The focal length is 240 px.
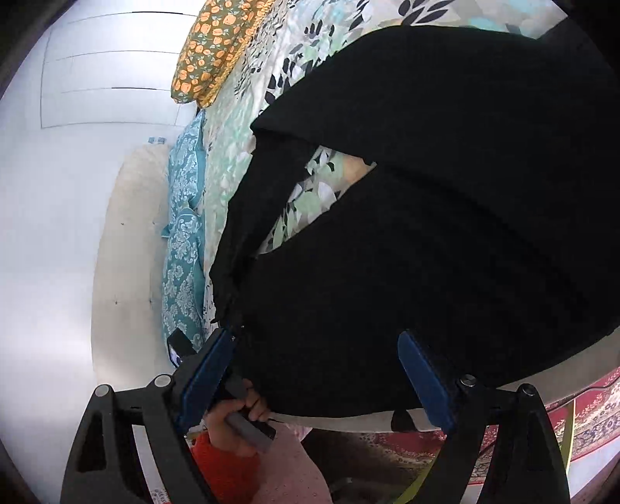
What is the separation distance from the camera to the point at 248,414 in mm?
297

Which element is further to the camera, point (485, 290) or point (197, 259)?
point (197, 259)

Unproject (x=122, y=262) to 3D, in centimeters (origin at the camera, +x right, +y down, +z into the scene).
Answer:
(-93.8, -2.1, 90.1)

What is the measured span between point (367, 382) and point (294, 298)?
0.418 feet

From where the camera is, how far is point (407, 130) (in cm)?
15.3

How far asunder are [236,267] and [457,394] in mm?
374

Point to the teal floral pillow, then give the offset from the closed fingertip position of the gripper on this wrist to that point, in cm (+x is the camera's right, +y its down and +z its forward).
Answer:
(184, 240), offset (-50.9, -13.9, 71.4)

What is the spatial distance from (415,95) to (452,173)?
81 mm

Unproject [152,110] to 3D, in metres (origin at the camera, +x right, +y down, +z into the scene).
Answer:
(-1.581, -1.535, 1.565)

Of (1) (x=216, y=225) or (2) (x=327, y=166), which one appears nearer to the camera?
(2) (x=327, y=166)

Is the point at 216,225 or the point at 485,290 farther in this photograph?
the point at 216,225

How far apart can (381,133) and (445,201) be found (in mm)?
84

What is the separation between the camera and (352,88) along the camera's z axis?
0.644ft

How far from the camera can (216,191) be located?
2.280 feet

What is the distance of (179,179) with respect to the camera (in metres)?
0.969

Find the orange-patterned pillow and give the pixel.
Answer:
(211,47)

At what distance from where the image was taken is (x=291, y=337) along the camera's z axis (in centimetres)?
27.8

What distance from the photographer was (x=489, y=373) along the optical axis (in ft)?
0.340

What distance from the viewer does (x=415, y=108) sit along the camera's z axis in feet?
0.477
